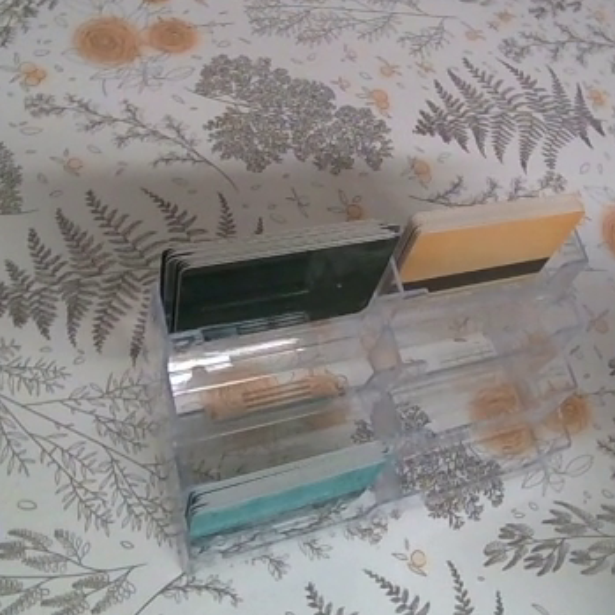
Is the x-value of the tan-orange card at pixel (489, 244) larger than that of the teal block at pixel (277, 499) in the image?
yes
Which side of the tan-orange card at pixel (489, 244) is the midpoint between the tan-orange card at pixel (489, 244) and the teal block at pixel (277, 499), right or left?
left
